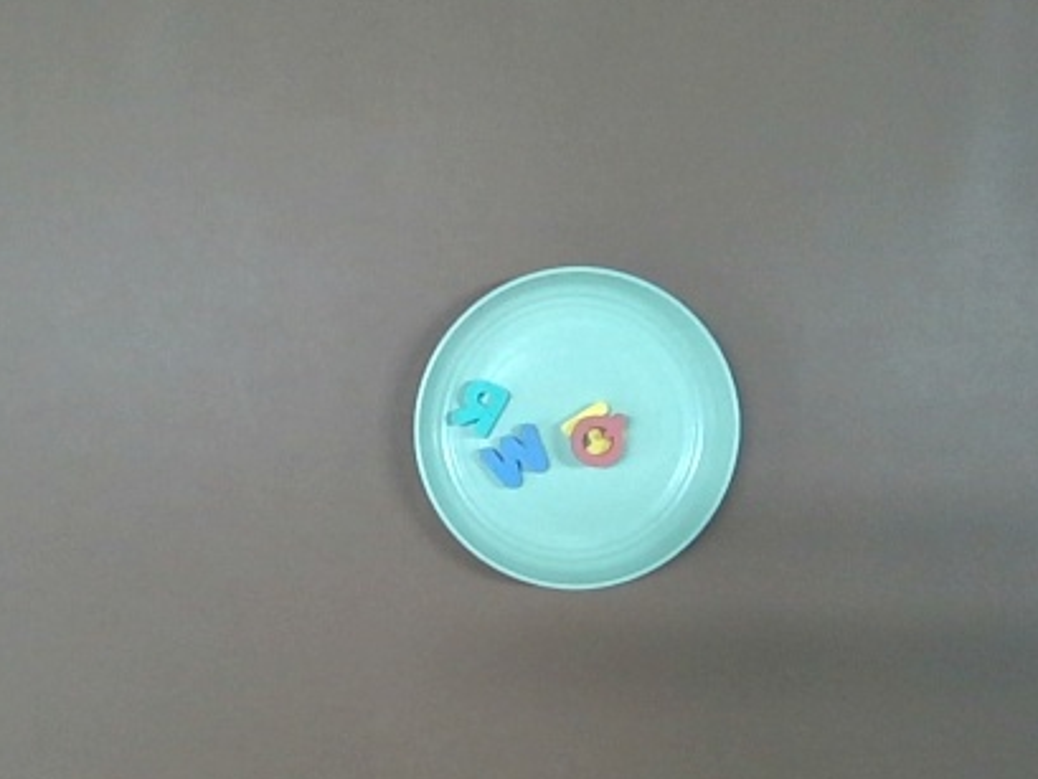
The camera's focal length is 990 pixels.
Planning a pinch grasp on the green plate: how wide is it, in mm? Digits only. 201
